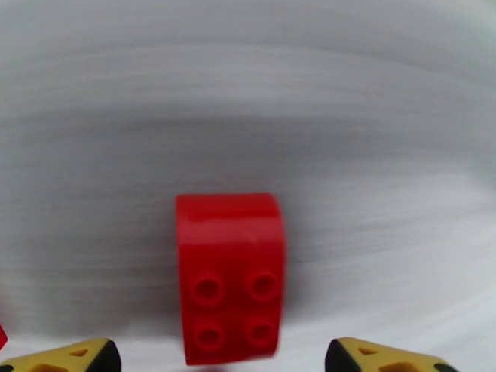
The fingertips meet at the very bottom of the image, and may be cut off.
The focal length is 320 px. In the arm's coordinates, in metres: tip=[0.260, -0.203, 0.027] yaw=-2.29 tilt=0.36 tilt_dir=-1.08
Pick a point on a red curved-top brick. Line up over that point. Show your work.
Red curved-top brick: at (229, 276)
Spot straight below the gripper: (219, 364)
Gap right in the picture ≈ 0.003 m
Gap up in the picture ≈ 0.030 m
Picture right, in the arm's axes = (cos(yaw), sin(yaw)) = (cos(-2.29), sin(-2.29)) = (-0.659, -0.752)
Picture up, in the arm's axes = (-sin(yaw), cos(yaw)) = (0.752, -0.659)
Move = gap right · picture right + gap up · picture up = 0.003 · (-0.659, -0.752) + 0.030 · (0.752, -0.659) = (0.021, -0.022) m
Goal = tip + move = (0.260, -0.203) + (0.021, -0.022) = (0.281, -0.225) m
Length of the move = √(0.021² + (-0.022)²) = 0.030 m
Lined up to begin with (within 0.02 m)? 0.030 ≥ 0.02, so no
